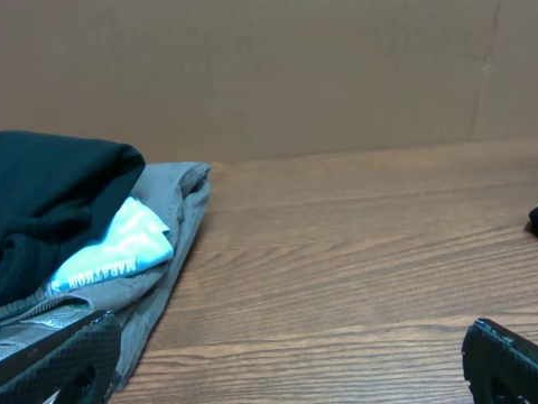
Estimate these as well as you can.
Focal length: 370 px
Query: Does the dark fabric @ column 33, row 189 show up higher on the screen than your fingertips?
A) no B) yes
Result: B) yes
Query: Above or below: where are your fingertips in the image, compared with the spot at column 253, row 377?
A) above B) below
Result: A) above
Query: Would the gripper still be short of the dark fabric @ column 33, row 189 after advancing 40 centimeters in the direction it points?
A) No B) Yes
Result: A) No
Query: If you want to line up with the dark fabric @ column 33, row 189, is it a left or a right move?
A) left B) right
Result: A) left
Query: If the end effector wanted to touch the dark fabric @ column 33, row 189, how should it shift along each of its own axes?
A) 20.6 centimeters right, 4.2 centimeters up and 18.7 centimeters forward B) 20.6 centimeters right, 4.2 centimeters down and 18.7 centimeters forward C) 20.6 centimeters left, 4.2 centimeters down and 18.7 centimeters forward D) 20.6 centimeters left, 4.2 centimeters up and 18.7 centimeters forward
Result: C) 20.6 centimeters left, 4.2 centimeters down and 18.7 centimeters forward
